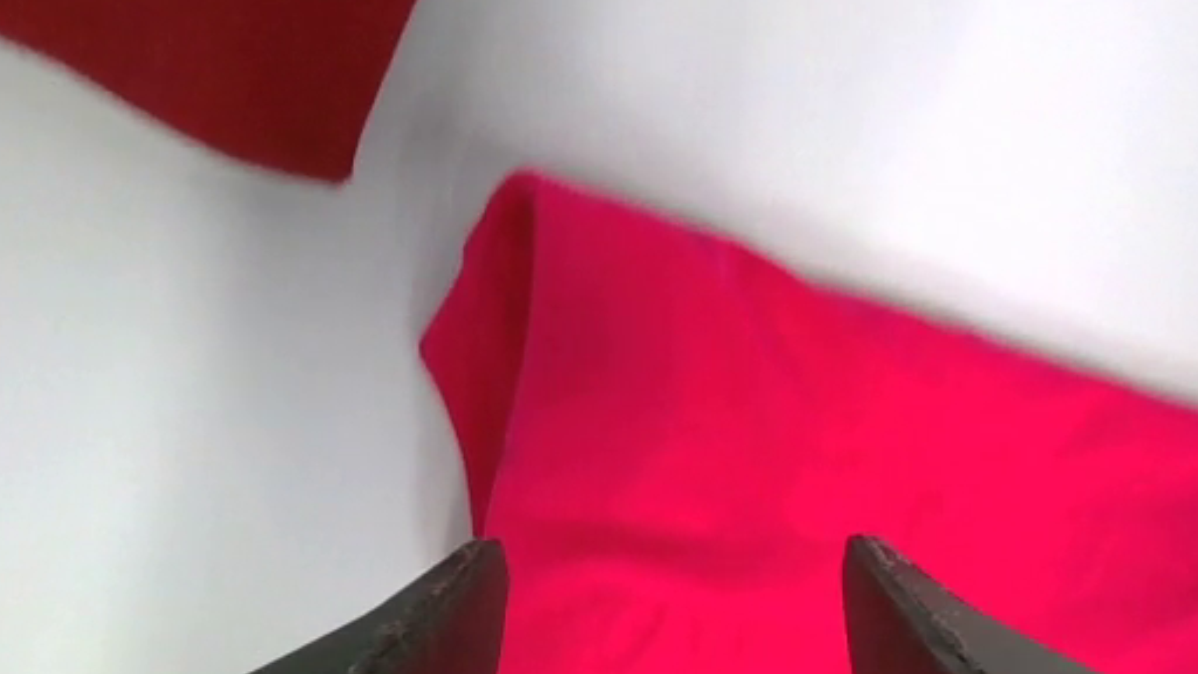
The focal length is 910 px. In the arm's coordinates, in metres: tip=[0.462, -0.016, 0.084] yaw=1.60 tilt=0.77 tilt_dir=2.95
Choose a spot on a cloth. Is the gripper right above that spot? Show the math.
Cloth: at (682, 417)
Spot straight below the gripper: (615, 494)
Offset right in the image ≈ 0.016 m
Offset up in the image ≈ 0.018 m
Image right, in the arm's axes = (cos(yaw), sin(yaw)) = (cos(1.60), sin(1.60)) = (-0.029, 1.000)
Image up, in the arm's axes = (-sin(yaw), cos(yaw)) = (-1.000, -0.029)
Move = offset right × image right + offset up × image up = 0.016 × (-0.029, 1.000) + 0.018 × (-1.000, -0.029) = (-0.018, 0.015) m
New position = tip + move = (0.462, -0.016) + (-0.018, 0.015) = (0.444, -0.001) m
Distance to move = √((-0.018)² + 0.015²) = 0.023 m
Lined up (within 0.02 m)? 0.023 ≥ 0.02, so no
